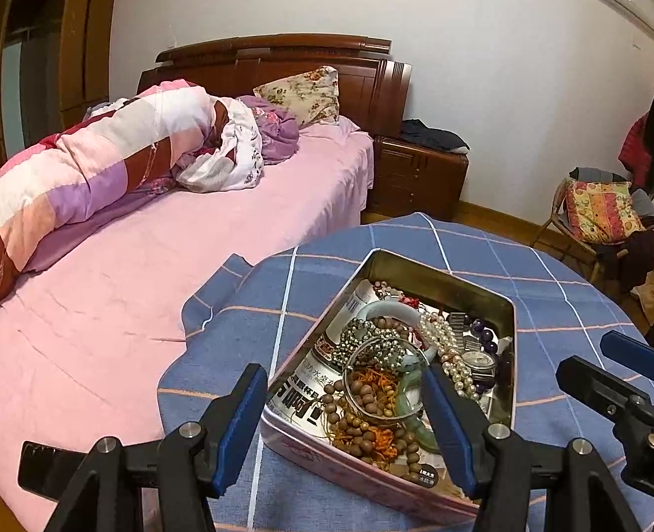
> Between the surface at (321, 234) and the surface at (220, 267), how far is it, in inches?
around 14.8 in
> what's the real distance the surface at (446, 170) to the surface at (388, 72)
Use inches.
around 26.1 in
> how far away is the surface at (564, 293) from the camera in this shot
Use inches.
around 13.0 in
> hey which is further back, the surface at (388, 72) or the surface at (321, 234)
the surface at (388, 72)
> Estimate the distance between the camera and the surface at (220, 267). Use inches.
around 20.5 in
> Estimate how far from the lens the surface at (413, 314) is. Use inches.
around 10.3 in
